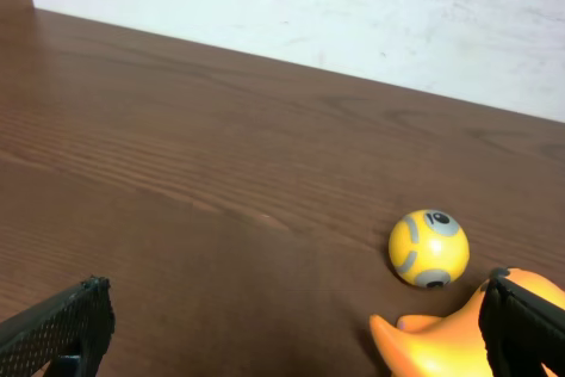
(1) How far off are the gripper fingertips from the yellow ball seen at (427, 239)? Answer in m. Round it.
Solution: Approximately 0.20 metres.
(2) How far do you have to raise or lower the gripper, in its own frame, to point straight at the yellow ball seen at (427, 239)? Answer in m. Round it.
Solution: 0.10 metres down.
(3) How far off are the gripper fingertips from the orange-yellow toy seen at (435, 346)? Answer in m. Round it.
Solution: Approximately 0.15 metres.
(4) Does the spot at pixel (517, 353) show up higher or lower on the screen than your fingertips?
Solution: Lower.
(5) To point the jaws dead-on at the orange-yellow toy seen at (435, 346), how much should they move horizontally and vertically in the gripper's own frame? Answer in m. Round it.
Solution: 0.08 metres to the right and 0.10 metres down.
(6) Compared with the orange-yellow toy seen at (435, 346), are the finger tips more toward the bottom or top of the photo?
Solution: Top.
